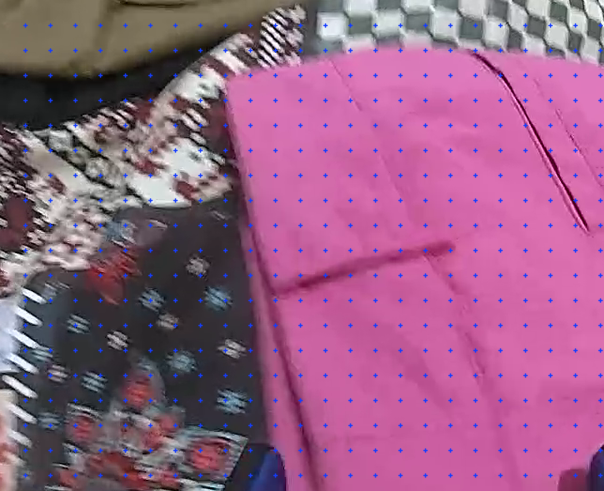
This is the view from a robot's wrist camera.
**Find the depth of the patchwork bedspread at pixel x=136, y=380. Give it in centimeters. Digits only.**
17.5

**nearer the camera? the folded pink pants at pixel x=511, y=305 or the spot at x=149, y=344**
folded pink pants at pixel x=511, y=305

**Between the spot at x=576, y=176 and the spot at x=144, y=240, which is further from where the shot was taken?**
spot at x=144, y=240

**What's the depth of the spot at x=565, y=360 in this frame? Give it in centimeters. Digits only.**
13.2

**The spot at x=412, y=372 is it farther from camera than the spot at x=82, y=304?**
no

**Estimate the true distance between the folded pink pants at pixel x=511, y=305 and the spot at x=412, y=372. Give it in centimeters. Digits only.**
3.4

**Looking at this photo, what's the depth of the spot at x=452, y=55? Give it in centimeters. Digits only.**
21.4

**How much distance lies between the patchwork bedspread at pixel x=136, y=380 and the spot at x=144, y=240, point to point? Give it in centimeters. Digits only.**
5.6

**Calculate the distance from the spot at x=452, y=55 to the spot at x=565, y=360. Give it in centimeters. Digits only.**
13.3

